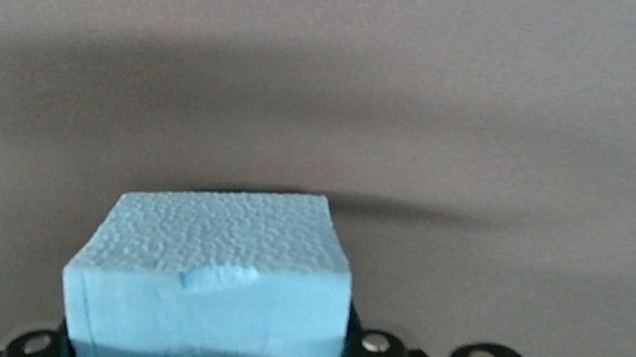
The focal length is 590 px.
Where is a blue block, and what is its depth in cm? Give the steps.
Position in the image: (208, 299)
Endpoints: (68, 323), (345, 323)
Apparent size = 345 - 68 = 277 px
Real size ≈ 5.6 cm
Distance = focal length × real size / apparent size = 590 × 5.6 / 277 = 11.9 cm
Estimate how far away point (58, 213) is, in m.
0.198
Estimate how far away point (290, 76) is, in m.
0.179
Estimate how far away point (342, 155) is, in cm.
18.3
